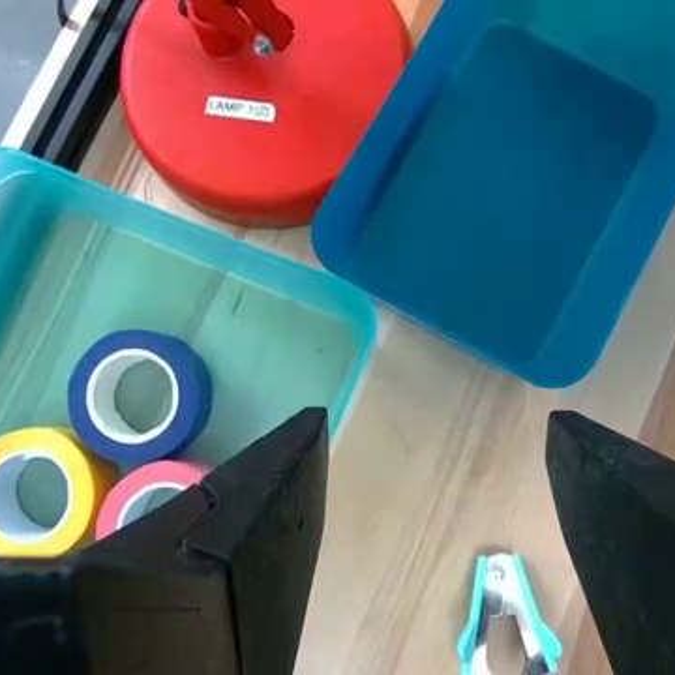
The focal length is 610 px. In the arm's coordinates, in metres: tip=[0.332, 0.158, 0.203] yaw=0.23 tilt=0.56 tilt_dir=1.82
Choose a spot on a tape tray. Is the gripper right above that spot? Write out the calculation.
Tape tray: pixel (6, 282)
Going straight down, the gripper lands at: (414, 466)
Error right in the picture: about -0.201 m
Error up in the picture: about 0.089 m
Picture right, in the arm's axes = (cos(yaw), sin(yaw)) = (cos(0.23), sin(0.23)) = (0.974, 0.228)
Picture up, in the arm's axes = (-sin(yaw), cos(yaw)) = (-0.228, 0.974)
Move = error right * picture right + error up * picture up = -0.201 * (0.974, 0.228) + 0.089 * (-0.228, 0.974) = (-0.216, 0.041) m
New position = tip + move = (0.332, 0.158) + (-0.216, 0.041) = (0.116, 0.199) m
Distance to move = sqrt((-0.216)^2 + 0.041^2) = 0.220 m
Lined up (within 0.02 m)? 0.220 >= 0.02, so no
